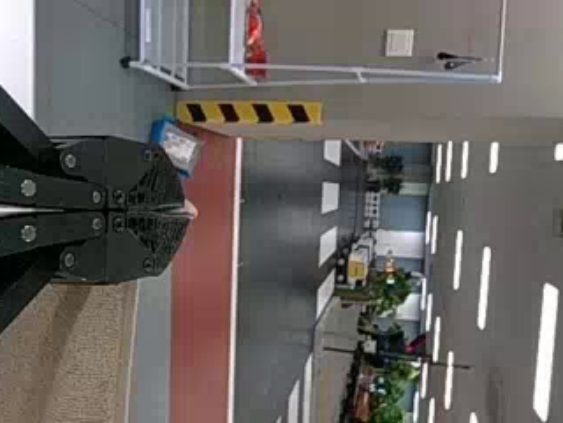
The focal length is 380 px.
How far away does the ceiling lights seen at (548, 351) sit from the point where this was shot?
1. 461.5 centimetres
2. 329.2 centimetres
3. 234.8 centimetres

2

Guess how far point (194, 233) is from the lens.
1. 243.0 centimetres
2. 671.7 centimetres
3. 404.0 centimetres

1

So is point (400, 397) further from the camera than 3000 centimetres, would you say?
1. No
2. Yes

1

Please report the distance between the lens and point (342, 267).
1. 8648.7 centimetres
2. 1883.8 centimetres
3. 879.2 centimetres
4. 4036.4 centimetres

3

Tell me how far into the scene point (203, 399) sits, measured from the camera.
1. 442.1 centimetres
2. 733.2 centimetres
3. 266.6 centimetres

3

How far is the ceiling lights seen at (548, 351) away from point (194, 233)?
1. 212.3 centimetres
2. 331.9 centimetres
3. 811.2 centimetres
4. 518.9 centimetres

2

